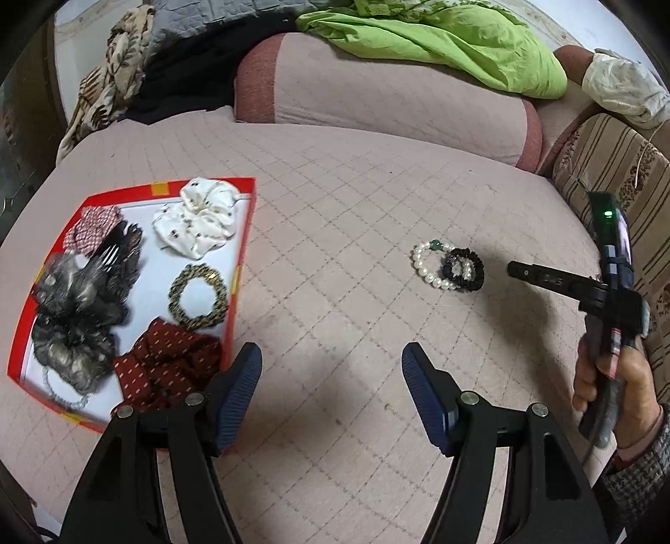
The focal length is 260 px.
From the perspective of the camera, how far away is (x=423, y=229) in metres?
0.29

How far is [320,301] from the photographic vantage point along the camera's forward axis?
216 mm

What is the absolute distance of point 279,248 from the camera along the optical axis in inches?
9.59

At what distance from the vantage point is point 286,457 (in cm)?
13.8

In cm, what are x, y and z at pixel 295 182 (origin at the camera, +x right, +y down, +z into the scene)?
(-4.8, -12.5, 31.0)

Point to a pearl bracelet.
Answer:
(427, 266)

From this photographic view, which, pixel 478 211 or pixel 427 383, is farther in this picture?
pixel 478 211

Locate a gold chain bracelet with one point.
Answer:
[198,296]

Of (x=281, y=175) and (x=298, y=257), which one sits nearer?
(x=298, y=257)

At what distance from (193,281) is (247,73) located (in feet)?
1.59

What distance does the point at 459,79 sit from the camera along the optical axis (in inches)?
15.69

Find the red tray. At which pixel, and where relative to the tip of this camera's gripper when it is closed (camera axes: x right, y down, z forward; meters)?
(245, 234), offset (-0.080, -0.076, 0.094)

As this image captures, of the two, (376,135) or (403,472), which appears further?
(376,135)

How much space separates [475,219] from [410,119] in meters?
0.30

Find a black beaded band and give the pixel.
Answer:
[469,274]

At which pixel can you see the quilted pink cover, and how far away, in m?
[335,201], 0.296 m

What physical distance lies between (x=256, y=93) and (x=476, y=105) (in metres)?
0.49

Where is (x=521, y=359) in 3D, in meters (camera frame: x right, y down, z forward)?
(0.190, 0.080, 0.200)

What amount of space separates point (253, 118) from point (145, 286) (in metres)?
0.44

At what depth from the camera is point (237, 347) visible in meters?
0.18

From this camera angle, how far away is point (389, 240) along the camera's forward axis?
0.885ft

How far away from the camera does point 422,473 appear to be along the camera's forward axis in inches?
5.36
